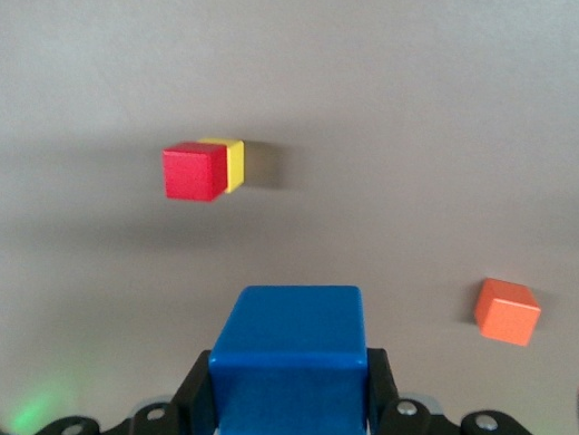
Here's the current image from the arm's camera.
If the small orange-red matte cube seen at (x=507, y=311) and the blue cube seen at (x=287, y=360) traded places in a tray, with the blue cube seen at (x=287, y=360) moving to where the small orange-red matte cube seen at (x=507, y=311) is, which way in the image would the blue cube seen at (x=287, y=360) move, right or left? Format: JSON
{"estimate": "right"}
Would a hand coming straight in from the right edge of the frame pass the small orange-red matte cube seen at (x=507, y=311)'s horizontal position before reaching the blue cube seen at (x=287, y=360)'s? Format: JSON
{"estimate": "yes"}
